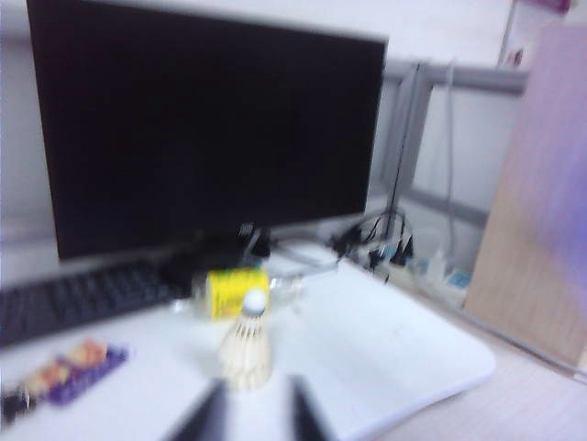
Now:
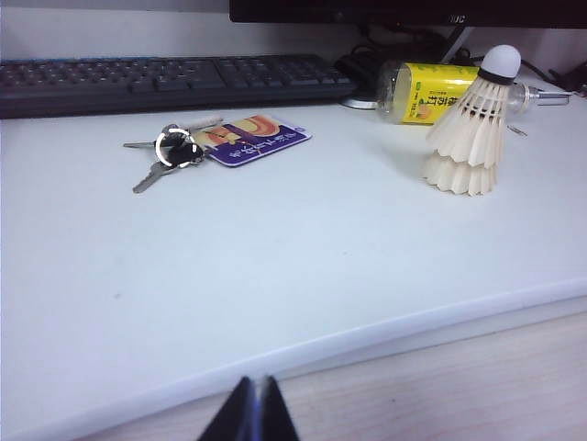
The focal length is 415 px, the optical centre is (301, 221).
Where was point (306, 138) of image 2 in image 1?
[131, 356]
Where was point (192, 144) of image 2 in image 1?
[26, 395]
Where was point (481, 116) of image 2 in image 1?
[247, 337]
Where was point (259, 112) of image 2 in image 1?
[90, 333]
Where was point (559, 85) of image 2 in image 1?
[336, 248]
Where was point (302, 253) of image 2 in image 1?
out of view
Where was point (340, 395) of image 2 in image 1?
out of view
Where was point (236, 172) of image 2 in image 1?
[66, 411]
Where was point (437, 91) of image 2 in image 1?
[232, 296]
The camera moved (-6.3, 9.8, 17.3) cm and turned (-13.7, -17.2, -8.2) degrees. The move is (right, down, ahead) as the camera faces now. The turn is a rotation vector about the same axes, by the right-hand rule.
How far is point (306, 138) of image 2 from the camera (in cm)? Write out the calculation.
In image 1: (131, 356)
Lens distortion: small
Corrected for the turn = (131, 356) rotated by (13.7, 17.2, 8.2) degrees = (259, 232)
Parallax in y = 232 - 138 = 94 px
Pixels from centre = 232 - 221 = 11 px
Depth = (focal length * move down - pixels from centre * move ahead) / parallax = (415 * 9.8 - 11 * 17.3) / 94 = (4067 - 190.3) / 94 = 3876.7 / 94 = 41.2 cm
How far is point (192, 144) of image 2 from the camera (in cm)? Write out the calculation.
In image 1: (26, 395)
Lens distortion: small
Corrected for the turn = (26, 395) rotated by (13.7, 17.2, 8.2) degrees = (178, 247)
Parallax in y = 247 - 144 = 103 px
Pixels from centre = 247 - 221 = 26 px
Depth = (focal length * move down - pixels from centre * move ahead) / parallax = (415 * 9.8 - 26 * 17.3) / 103 = (4067 - 449.8) / 103 = 3617.2 / 103 = 35.1 cm
